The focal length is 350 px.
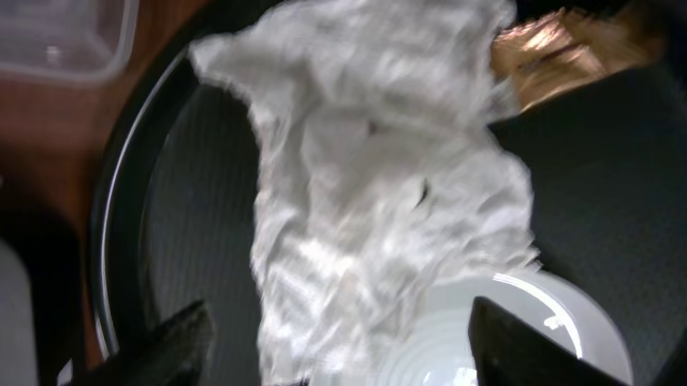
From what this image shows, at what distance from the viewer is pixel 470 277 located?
19.1 cm

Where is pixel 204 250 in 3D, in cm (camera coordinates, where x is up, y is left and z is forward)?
(-3.1, 7.8, 19.3)

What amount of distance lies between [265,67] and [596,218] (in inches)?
7.72

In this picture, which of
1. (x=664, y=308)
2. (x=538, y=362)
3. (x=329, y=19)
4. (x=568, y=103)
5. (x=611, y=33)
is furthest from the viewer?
(x=664, y=308)

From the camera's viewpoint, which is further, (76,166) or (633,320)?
(633,320)

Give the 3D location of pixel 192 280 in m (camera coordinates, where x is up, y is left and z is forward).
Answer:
(-0.049, 0.086, 0.197)

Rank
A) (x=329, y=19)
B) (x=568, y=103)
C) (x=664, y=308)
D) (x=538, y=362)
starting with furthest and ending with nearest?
1. (x=664, y=308)
2. (x=568, y=103)
3. (x=329, y=19)
4. (x=538, y=362)

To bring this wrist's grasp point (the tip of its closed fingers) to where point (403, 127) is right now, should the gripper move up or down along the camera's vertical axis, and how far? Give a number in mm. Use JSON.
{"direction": "up", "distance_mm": 64}

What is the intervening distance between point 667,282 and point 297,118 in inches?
9.31

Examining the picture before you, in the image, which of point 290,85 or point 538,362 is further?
point 290,85

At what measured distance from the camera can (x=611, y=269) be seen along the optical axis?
8.03 inches

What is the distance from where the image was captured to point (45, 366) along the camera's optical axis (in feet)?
0.553

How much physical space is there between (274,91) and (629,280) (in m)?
0.229

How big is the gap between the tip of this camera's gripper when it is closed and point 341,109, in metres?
0.090

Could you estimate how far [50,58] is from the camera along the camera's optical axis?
169 millimetres

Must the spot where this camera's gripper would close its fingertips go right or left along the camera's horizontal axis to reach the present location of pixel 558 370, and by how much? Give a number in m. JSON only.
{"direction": "right", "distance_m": 0.037}

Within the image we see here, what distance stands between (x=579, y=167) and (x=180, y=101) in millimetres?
213

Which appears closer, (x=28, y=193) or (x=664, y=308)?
(x=28, y=193)

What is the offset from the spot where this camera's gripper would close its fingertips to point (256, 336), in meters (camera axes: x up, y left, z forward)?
(-0.050, 0.051, 0.110)

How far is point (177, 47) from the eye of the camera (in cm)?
16.2

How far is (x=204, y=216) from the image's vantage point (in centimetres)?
18.9

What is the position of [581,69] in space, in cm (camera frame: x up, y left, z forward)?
(6.0, -11.4, 16.6)

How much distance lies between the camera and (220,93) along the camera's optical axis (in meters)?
0.175

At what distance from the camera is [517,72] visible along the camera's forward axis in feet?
0.543

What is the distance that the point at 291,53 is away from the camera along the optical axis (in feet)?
0.473

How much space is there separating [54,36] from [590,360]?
0.335 meters
